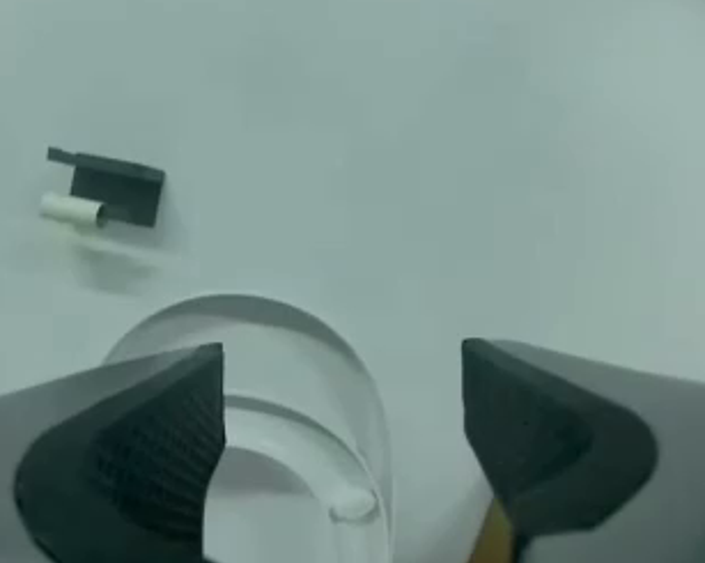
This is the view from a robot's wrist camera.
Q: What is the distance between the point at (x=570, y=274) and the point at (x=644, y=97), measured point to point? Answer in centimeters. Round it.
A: Approximately 57 cm
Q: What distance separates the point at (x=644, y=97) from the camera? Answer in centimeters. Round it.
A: Approximately 70 cm
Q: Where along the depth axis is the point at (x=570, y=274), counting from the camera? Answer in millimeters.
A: Approximately 706 mm
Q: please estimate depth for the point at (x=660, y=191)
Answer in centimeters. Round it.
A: Approximately 75 cm
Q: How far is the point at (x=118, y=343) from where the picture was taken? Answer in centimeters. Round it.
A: Approximately 35 cm
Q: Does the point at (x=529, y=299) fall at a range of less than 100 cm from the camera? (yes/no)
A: Yes
